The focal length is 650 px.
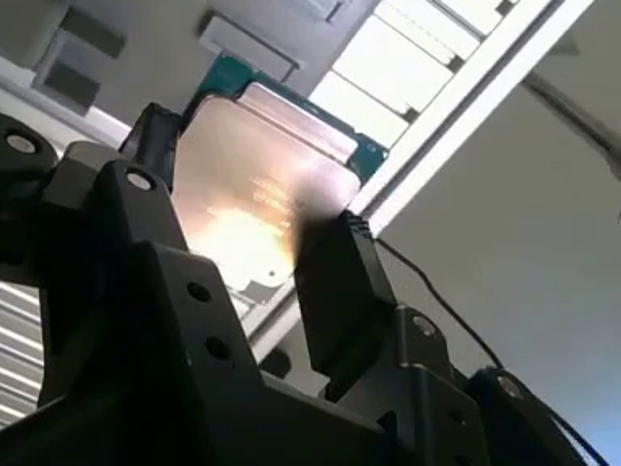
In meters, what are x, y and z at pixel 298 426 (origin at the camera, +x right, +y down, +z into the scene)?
(-0.002, 0.024, 0.082)

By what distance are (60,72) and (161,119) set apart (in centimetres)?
24.1

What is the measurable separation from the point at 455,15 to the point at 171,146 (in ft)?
0.95

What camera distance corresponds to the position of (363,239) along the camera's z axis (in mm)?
148

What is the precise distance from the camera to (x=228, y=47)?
349 millimetres

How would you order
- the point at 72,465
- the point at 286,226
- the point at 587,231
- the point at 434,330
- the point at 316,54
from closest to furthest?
1. the point at 72,465
2. the point at 434,330
3. the point at 286,226
4. the point at 316,54
5. the point at 587,231

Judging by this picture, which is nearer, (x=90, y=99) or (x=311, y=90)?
(x=90, y=99)

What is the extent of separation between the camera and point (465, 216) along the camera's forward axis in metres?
1.48

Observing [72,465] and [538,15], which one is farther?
[538,15]

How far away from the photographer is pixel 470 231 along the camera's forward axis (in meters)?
1.50

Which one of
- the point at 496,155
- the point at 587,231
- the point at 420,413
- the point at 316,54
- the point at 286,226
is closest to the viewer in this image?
the point at 420,413

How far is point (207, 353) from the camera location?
75 mm

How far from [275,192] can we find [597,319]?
1726 mm

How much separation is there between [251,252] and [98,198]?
5.6 cm

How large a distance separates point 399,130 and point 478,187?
107.6cm

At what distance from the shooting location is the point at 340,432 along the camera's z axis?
87mm

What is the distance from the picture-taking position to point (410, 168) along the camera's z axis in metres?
0.42

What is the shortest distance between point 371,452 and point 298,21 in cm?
30.6

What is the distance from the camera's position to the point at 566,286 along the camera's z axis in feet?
5.35

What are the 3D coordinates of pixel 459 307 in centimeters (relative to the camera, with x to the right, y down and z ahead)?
(35.9, 18.2, 163.3)

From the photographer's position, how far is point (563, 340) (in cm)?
172.9

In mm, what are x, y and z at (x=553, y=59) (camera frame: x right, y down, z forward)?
(473, -343, 1311)

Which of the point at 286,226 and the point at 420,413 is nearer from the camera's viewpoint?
the point at 420,413
